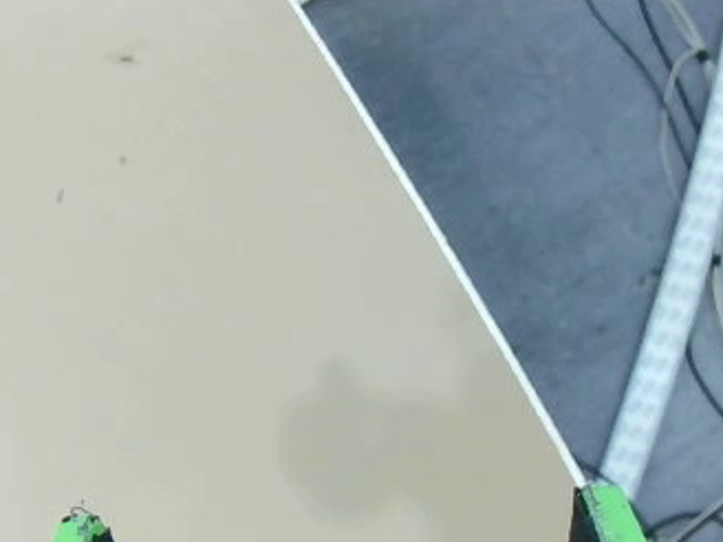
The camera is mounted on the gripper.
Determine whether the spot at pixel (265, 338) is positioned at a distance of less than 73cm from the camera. Yes.
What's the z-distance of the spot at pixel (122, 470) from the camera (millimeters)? The spot at pixel (122, 470) sits about 321mm away.
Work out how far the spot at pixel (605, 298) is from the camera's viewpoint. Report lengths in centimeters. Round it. 99cm or so.
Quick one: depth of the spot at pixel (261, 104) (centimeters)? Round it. That's 34cm.
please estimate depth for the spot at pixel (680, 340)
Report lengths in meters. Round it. Maybe 0.96m.
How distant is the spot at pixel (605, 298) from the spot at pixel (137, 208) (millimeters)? My estimate is 767mm.
